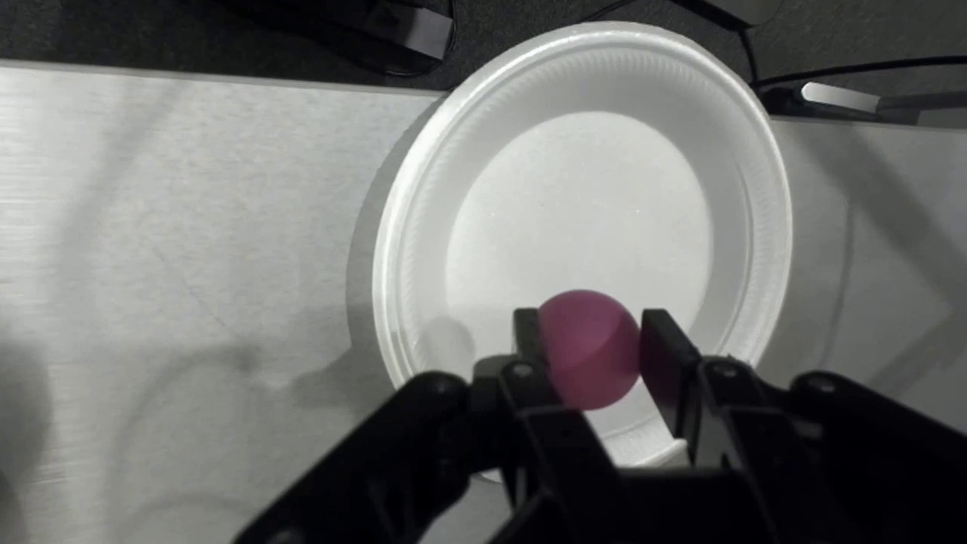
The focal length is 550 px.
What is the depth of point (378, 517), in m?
0.087
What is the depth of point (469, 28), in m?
1.012
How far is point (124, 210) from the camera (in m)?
0.213
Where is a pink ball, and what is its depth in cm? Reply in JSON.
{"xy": [589, 327], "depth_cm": 18.4}
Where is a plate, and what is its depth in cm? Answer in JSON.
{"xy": [592, 172], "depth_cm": 27.4}
